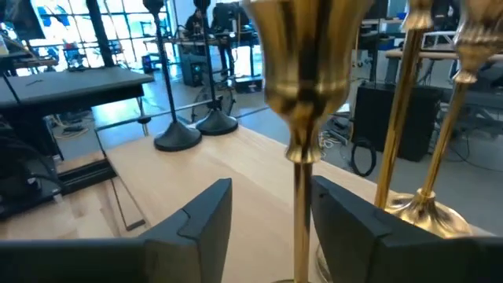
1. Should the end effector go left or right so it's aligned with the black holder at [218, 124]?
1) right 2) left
2
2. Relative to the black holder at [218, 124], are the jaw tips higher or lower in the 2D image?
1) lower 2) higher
1
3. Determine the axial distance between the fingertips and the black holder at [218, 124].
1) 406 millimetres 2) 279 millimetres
2
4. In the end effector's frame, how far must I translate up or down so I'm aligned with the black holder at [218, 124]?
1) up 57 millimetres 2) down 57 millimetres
2
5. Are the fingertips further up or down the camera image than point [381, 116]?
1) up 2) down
2
